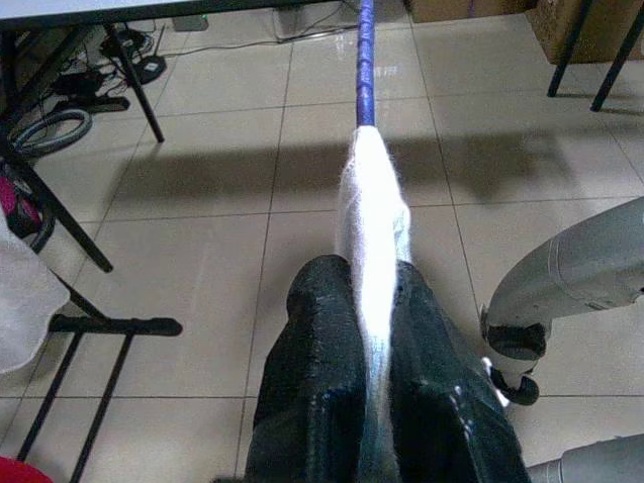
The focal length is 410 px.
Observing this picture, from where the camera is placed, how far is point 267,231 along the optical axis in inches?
45.58

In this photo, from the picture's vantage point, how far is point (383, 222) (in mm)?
75

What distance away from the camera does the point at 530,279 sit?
1.710ft

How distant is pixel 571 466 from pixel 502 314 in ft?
0.801

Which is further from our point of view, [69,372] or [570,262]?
[69,372]

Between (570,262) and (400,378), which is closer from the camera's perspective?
(400,378)

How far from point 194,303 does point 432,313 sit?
1.056 m

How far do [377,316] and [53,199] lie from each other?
1.095 metres

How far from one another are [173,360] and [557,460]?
816 mm

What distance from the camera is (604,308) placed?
491 mm

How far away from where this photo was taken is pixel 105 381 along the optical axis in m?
0.957

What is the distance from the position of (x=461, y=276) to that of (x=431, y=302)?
1.074 m

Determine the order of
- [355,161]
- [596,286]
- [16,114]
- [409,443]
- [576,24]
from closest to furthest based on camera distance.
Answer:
[409,443], [355,161], [596,286], [16,114], [576,24]

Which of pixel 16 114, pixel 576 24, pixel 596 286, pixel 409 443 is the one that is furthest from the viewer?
pixel 576 24

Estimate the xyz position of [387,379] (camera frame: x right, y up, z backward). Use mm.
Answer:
(11, -23, -67)

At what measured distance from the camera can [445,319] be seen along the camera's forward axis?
7.2cm

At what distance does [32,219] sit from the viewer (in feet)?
4.176

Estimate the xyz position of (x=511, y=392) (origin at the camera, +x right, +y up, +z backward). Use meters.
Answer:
(0.384, -0.308, -0.825)

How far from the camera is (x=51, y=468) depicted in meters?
0.869

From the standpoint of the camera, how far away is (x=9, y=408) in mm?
944

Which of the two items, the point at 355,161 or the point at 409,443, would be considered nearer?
the point at 409,443

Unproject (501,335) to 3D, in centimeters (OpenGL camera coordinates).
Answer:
(28.5, -15.0, -64.4)

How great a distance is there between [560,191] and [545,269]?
839 mm
